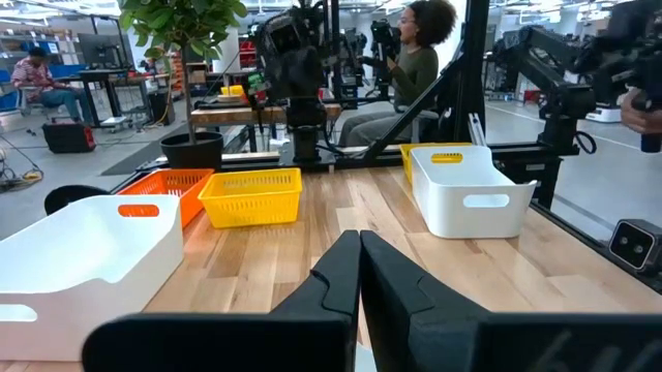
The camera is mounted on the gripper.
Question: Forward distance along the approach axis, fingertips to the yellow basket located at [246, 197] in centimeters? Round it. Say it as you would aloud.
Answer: thirty-eight centimetres

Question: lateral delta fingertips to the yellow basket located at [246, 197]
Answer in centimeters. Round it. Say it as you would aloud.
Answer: fifteen centimetres to the left

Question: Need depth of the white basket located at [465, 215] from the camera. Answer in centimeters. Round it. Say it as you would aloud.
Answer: forty-five centimetres

